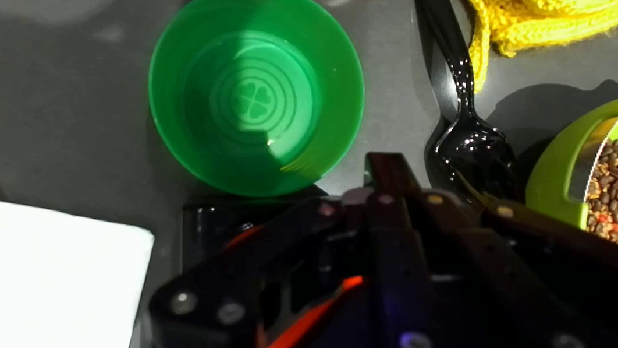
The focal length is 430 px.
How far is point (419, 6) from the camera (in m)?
0.322
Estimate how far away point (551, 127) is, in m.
0.344
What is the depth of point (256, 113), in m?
0.278
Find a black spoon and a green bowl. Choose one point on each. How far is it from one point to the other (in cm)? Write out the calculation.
Black spoon: pixel (451, 44), depth ≈ 29.9 cm
Green bowl: pixel (256, 91), depth ≈ 27.9 cm
Gap across the image ≈ 13.8 cm
Depth gap = 29.9 − 27.9 = 2.0 cm
Total distance = √(gap across the image² + depth gap²) = √(13.8² + 2.0²) = 13.9 cm
